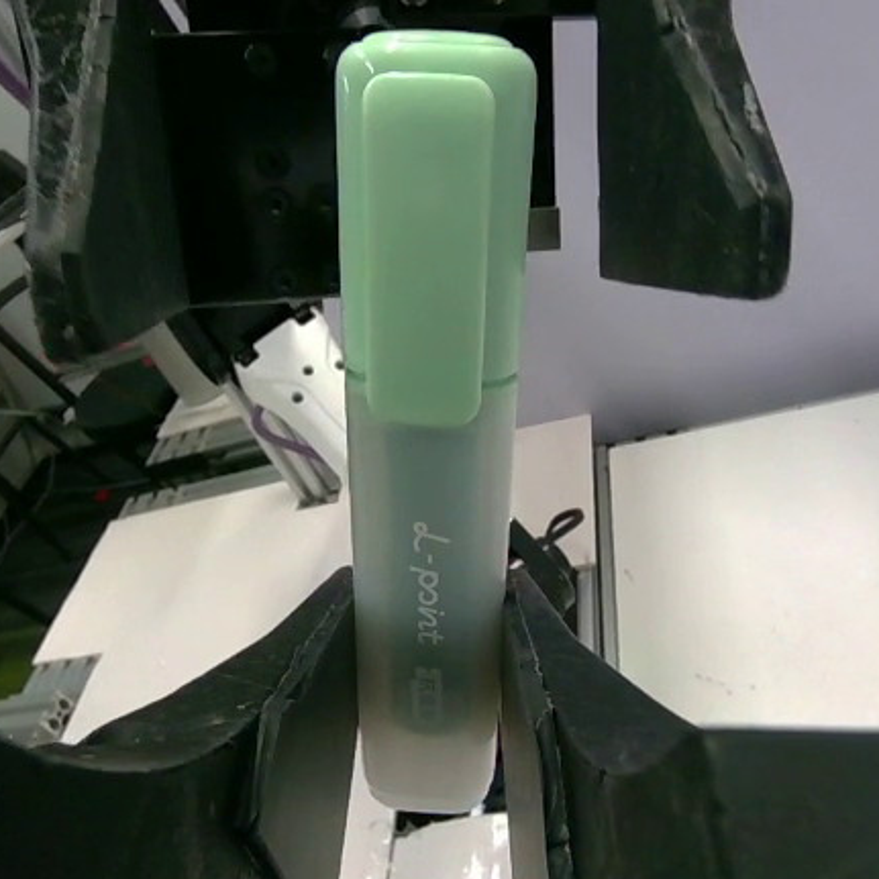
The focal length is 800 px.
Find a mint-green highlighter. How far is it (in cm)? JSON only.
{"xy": [433, 102], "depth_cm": 8.9}
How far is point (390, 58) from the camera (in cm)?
8.9
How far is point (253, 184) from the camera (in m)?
0.157
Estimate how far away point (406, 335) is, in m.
0.101
